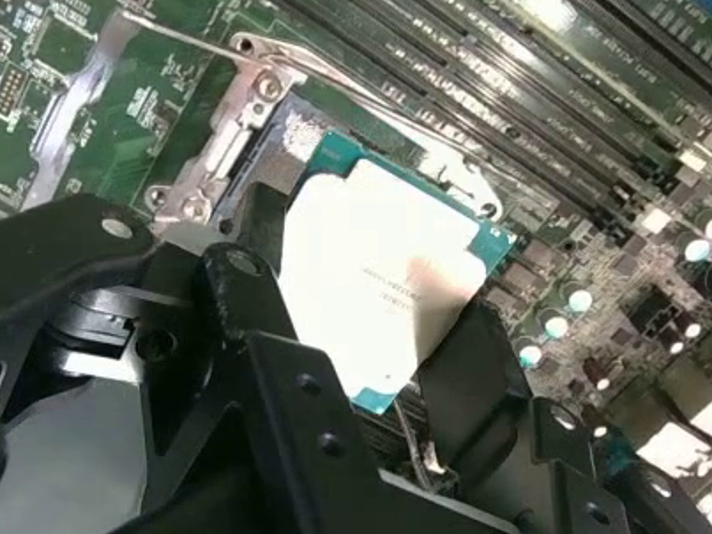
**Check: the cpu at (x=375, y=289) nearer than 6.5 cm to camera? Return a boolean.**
false

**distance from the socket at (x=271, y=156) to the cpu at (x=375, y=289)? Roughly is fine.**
Close to 9 cm.

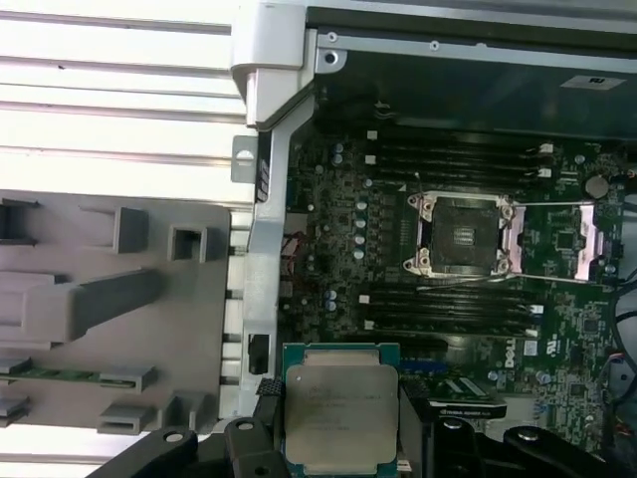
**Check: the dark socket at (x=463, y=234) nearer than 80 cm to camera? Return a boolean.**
true

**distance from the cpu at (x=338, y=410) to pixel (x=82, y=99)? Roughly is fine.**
Close to 36 cm.

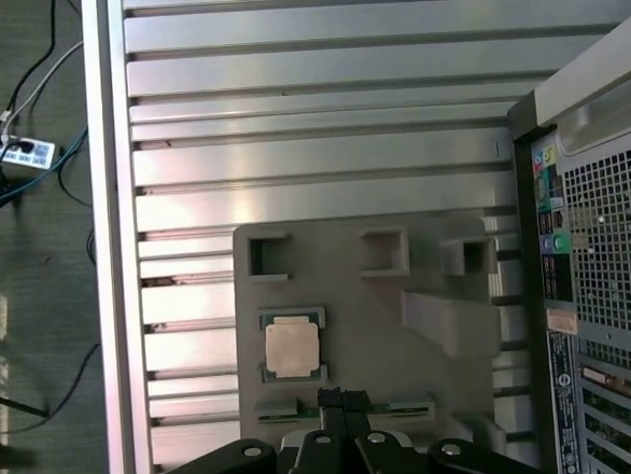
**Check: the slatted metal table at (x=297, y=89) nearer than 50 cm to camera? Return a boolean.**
true

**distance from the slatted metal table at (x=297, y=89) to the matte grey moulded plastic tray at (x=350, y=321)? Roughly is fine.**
Close to 21 cm.

